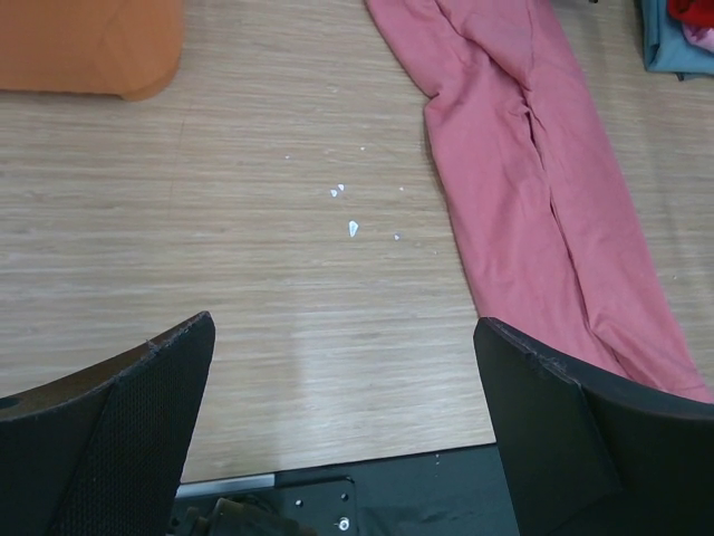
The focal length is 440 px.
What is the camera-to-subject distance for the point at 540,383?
10.0cm

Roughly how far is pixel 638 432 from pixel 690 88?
2.410 feet

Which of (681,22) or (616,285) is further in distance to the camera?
(681,22)

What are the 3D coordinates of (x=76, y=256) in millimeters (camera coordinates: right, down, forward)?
(-247, -12, 380)

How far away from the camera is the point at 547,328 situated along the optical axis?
1.543ft

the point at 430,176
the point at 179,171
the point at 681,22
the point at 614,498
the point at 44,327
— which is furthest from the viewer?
the point at 681,22

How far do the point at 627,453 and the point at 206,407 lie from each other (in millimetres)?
369

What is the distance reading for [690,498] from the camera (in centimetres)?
6.0

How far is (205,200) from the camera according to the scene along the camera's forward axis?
1.366 ft

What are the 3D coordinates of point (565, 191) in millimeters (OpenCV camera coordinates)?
(243, -93, 511)

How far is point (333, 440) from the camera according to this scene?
15.77 inches

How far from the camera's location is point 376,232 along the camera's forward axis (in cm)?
45.1

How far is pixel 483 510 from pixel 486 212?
30.0 centimetres

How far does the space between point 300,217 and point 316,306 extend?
0.295 ft

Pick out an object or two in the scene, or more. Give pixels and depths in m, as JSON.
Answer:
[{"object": "grey-blue shirt", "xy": [669, 57], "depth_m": 0.575}, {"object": "orange basket", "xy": [90, 46], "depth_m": 0.327}, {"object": "table", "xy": [224, 280], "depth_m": 0.406}, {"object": "salmon-pink shirt", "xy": [524, 146], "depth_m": 0.505}]

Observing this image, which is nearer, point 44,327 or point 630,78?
point 44,327

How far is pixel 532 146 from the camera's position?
19.98 inches

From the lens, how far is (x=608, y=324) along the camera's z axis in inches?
19.25
